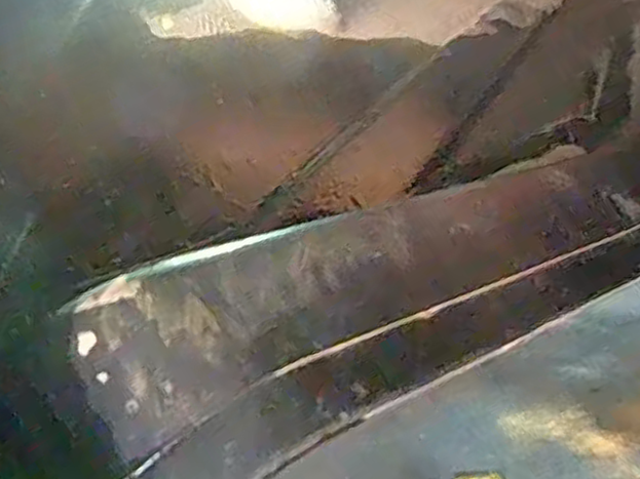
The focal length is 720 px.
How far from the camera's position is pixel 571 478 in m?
1.307

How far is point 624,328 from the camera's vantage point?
1.751m

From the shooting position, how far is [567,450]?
4.391 ft

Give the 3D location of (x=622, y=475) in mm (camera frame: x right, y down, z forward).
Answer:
(544, 424, 1290)

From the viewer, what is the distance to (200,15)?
0.746 ft

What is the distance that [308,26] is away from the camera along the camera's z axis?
240 mm

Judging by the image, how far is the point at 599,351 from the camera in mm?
1734

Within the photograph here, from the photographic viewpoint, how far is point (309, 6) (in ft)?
0.779

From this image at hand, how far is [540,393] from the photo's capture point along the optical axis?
5.014 ft

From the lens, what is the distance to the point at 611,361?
170.4 centimetres
